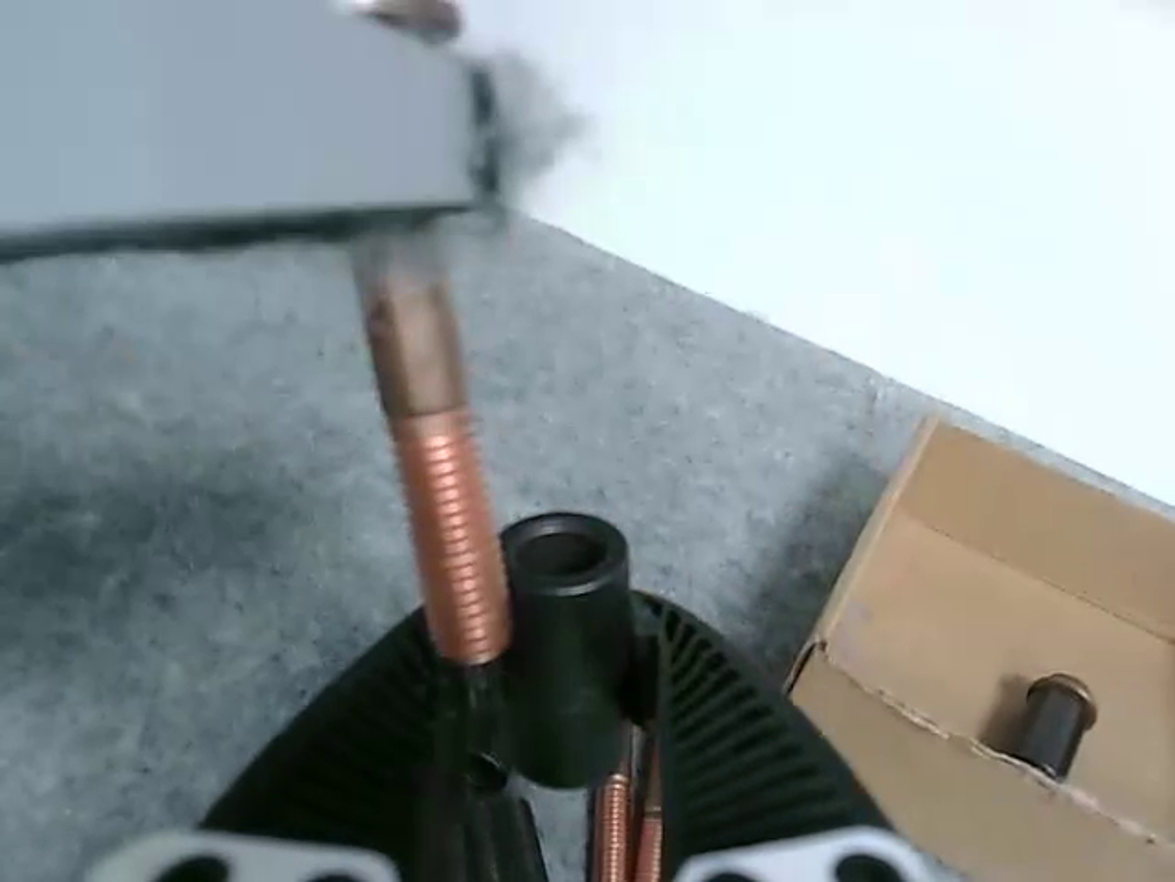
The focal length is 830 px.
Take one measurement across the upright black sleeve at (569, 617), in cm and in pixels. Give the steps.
Real span ≈ 4.0 cm
Endpoints: (565, 514), (577, 788)
Span in the image = √((577 − 565)² + (788 − 514)²) = 274 px
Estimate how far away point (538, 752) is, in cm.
11.8
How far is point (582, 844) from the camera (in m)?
0.215
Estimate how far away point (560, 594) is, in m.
0.105
